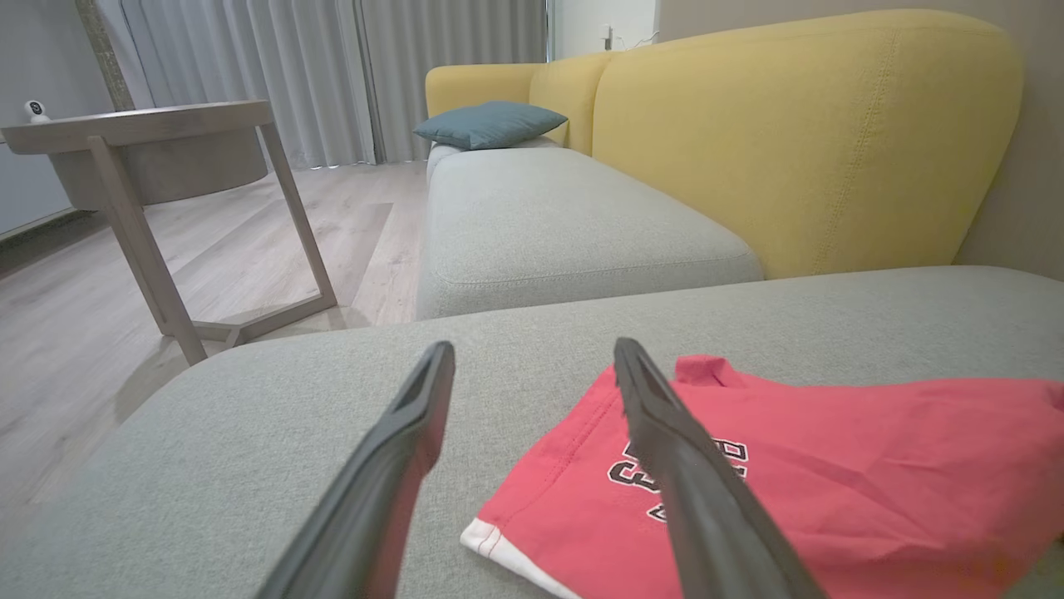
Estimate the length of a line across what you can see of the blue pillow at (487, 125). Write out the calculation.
True size ≈ 65.7 cm
Edges: (414, 131), (567, 119)
Apparent size = √((567 - 414)² + (131 - 119)²) = 153 px
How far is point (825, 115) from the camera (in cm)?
57.0
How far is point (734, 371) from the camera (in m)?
0.290
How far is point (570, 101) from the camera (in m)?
1.694
